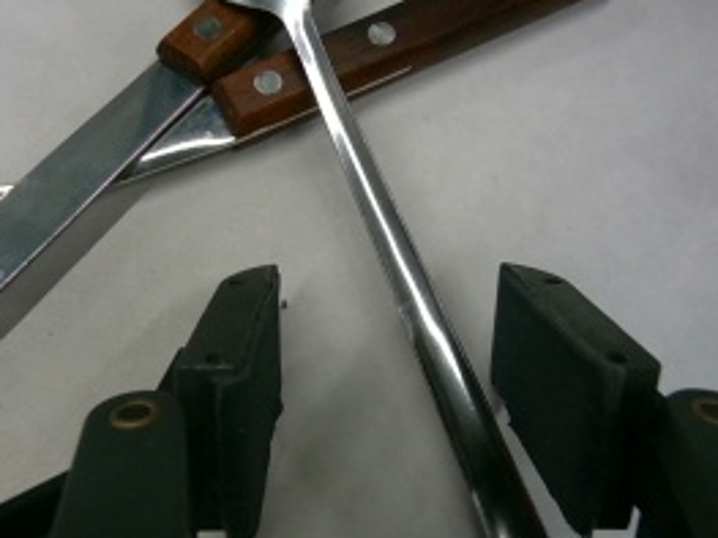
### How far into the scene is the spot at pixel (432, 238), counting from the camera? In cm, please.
12.2 cm

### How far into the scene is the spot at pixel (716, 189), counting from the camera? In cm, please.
13.1 cm

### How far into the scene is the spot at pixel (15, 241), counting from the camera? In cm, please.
10.6 cm

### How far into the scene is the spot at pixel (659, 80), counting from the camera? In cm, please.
13.9 cm

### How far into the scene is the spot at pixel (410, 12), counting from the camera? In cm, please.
12.8 cm

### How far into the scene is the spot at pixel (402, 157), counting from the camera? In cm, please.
12.7 cm

